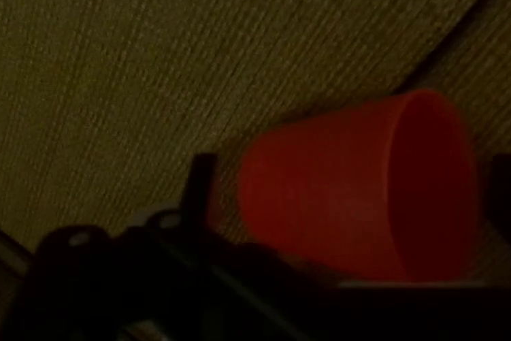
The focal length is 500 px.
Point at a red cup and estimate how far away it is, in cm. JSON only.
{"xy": [360, 195], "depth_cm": 16.8}
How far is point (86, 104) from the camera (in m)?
0.276
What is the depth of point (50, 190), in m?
0.319
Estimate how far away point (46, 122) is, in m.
0.293
